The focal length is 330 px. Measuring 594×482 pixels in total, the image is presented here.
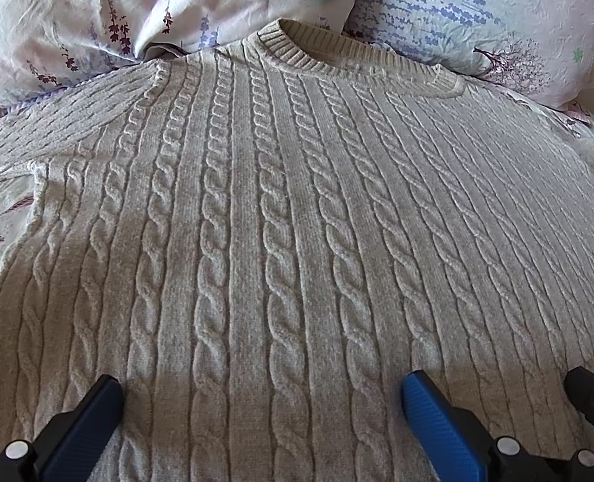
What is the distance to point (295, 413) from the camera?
103mm

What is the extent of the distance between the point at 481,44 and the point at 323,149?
0.281 meters

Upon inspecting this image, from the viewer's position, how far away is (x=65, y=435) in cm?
6.0

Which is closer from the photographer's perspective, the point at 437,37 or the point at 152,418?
the point at 152,418

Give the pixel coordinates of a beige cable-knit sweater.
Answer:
[265,258]

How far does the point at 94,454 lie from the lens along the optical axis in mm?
70

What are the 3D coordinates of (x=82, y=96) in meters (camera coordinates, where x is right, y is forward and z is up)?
(-0.192, 0.243, 0.144)

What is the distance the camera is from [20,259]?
0.118m

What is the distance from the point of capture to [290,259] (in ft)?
0.469

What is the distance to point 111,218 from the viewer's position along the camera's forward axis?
14.7cm

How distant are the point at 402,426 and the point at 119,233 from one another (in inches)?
5.83

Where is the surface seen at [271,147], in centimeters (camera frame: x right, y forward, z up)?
(-1.4, 19.4, 5.7)

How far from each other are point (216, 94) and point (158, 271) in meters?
0.166

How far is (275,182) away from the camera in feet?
0.570

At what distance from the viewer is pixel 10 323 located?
98mm

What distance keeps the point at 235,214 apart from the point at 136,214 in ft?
0.163

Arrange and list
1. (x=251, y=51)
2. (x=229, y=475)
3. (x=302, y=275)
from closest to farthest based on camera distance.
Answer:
1. (x=229, y=475)
2. (x=302, y=275)
3. (x=251, y=51)

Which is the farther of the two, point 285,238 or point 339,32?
point 339,32
